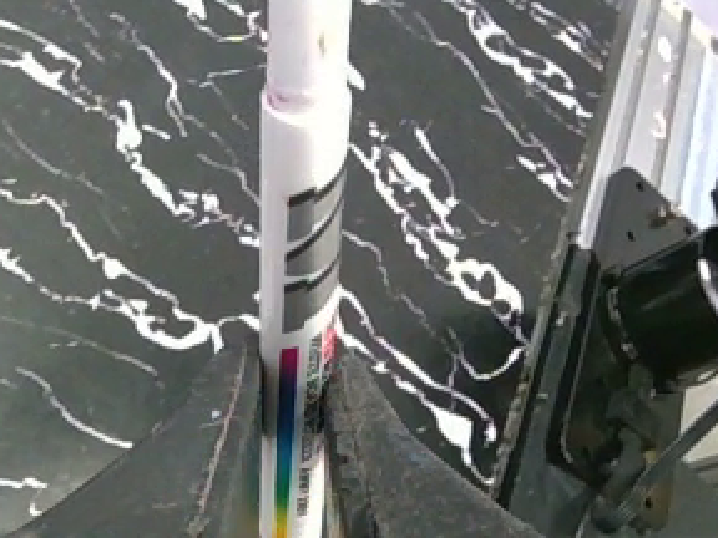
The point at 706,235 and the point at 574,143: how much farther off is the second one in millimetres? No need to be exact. 94 millimeters
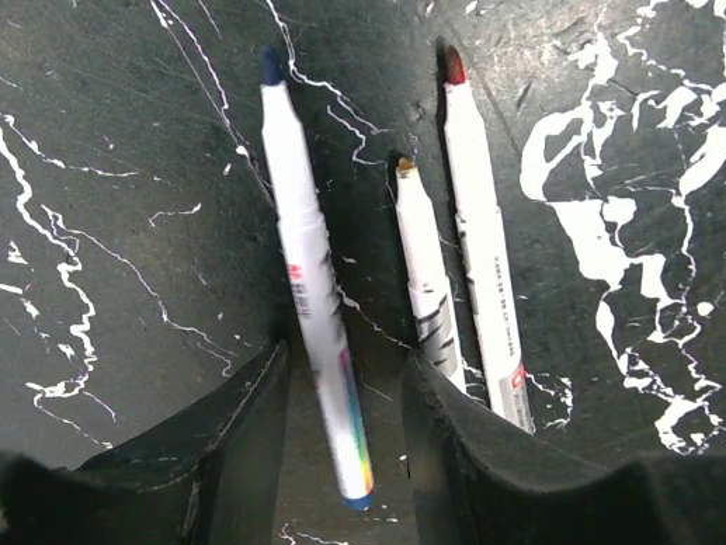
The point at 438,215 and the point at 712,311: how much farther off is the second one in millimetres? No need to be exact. 20 millimeters
